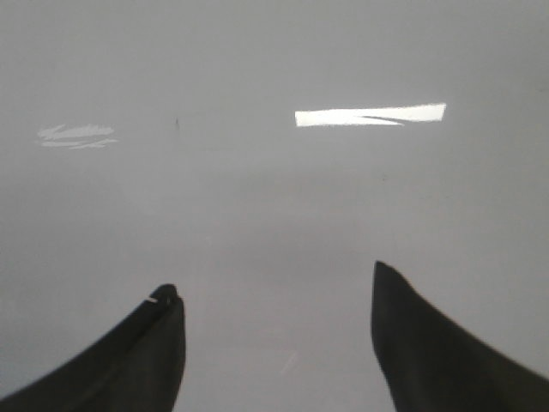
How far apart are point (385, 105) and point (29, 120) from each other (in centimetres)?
34.3

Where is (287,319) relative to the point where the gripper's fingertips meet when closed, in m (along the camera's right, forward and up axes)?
(0.012, 0.295, -0.088)

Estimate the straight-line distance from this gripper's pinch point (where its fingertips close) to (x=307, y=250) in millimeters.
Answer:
287

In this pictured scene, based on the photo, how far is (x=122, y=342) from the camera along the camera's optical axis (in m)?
0.083

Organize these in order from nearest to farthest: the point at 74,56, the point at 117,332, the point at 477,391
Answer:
the point at 477,391
the point at 117,332
the point at 74,56

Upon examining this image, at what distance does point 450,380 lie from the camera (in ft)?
0.232

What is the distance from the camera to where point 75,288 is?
0.437 m

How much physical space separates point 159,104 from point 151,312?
1.108 feet

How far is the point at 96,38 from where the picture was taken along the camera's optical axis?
1.320 feet

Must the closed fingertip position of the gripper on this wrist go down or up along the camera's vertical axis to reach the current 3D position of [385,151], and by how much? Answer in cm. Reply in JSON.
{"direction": "up", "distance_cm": 7.2}

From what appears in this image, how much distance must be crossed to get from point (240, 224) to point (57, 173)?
0.626 feet

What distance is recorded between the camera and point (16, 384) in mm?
460

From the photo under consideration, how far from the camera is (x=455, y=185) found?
37.7 centimetres

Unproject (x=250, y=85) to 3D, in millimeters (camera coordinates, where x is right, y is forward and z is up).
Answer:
(-19, 390, 102)

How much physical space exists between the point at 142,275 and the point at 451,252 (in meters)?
0.296

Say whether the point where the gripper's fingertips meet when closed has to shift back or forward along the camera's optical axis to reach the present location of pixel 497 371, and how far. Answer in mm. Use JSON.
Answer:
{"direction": "back", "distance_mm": 46}

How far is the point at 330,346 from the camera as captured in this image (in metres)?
0.409

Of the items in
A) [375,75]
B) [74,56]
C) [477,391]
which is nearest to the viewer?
[477,391]

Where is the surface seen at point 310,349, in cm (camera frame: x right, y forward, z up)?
(3.7, 41.2, -14.9)

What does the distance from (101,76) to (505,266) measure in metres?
0.411

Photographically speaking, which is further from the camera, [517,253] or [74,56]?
[74,56]

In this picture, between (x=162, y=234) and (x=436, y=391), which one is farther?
(x=162, y=234)

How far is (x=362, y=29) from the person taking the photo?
373 mm

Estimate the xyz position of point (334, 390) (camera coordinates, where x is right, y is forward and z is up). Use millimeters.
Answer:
(61, 415, -190)

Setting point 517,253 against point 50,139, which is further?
point 50,139

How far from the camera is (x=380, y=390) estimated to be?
409 mm

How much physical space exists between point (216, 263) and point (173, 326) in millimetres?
314
